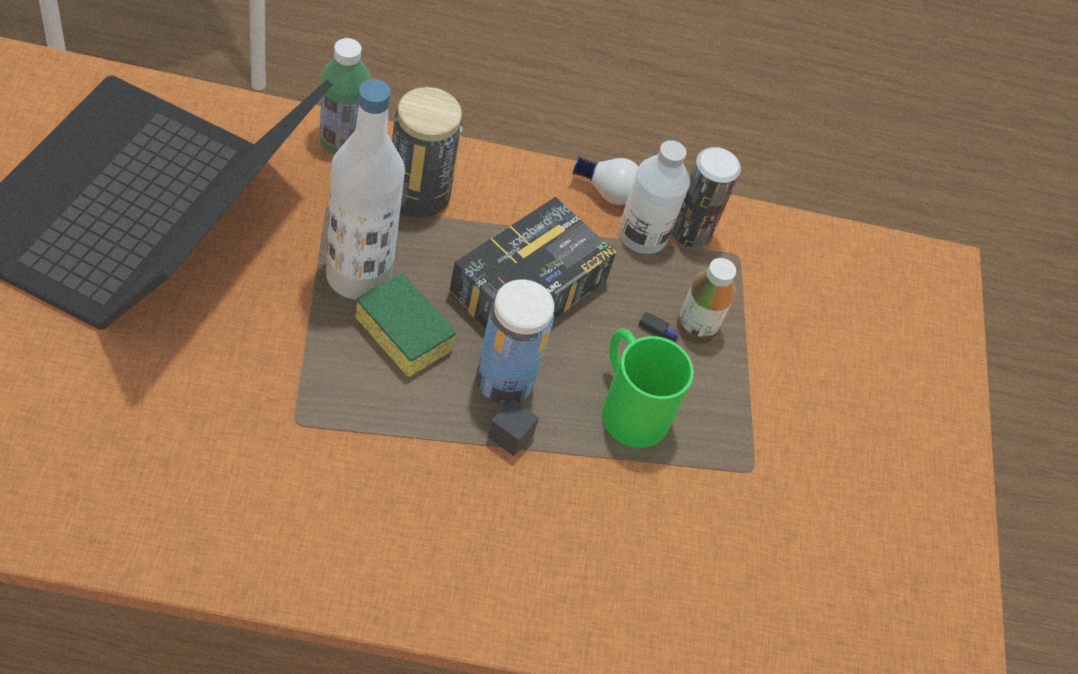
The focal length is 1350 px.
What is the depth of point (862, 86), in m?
2.977
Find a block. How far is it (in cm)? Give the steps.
Position in the image: (513, 427)
Edge pixels: (499, 445), (526, 409)
Apparent size = sqrt((526 - 499)**2 + (445 - 409)**2) = 45 px
Actual size ~ 4.8 cm
Depth = focal length * actual size / apparent size = 1350 * 4.8 / 45 = 144.0 cm
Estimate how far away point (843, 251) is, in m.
1.705
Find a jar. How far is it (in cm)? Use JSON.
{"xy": [427, 148], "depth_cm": 151.6}
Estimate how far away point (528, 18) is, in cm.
292.7
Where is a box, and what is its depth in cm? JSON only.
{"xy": [536, 257], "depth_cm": 154.1}
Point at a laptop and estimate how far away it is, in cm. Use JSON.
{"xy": [122, 198], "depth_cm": 155.7}
